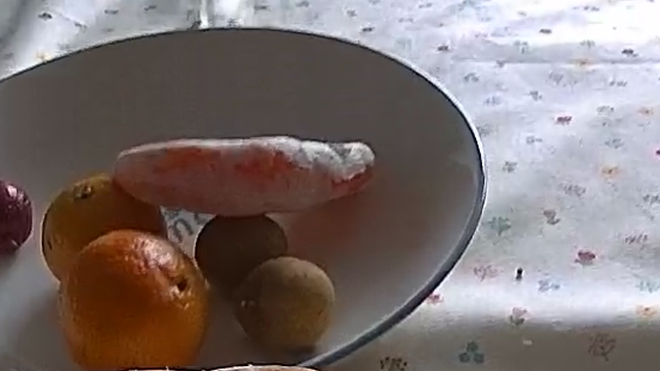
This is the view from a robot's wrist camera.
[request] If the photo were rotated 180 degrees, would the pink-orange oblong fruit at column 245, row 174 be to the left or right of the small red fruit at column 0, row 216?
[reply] Left.
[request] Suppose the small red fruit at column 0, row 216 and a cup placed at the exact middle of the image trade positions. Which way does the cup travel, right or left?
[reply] Left.
